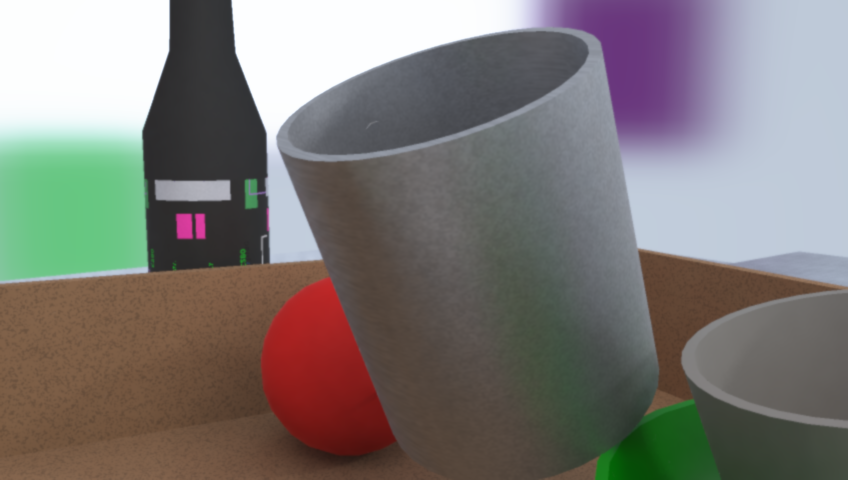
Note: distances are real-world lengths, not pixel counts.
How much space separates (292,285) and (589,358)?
20.8cm

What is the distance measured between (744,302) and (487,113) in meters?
0.189

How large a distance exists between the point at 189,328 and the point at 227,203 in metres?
0.061

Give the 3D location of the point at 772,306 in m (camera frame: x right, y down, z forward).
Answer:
(0.096, 0.018, 0.206)

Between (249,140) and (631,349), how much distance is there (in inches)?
9.11

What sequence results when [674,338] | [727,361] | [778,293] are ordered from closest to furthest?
[727,361] → [778,293] → [674,338]

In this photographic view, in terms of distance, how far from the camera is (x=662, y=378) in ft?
1.302

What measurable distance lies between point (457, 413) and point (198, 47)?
245mm

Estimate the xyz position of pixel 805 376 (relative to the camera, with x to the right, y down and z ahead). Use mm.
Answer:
(105, 38, 207)

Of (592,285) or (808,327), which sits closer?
(592,285)

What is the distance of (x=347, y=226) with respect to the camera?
0.550 ft

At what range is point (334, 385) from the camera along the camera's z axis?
0.283m

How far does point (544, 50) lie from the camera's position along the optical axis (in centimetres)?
20.5

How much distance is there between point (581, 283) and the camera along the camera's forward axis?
0.565 ft

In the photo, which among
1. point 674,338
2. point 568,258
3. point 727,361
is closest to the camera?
point 568,258

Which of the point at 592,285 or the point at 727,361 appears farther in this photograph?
the point at 727,361

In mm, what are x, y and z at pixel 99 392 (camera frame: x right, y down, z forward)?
(-141, 66, 327)

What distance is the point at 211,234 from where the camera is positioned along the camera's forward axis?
35.5 cm

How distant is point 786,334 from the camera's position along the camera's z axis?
0.678ft

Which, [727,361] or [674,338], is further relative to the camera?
[674,338]

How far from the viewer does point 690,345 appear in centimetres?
19.1

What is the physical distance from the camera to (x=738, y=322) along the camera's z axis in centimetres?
20.4

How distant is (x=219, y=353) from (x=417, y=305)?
0.205 meters
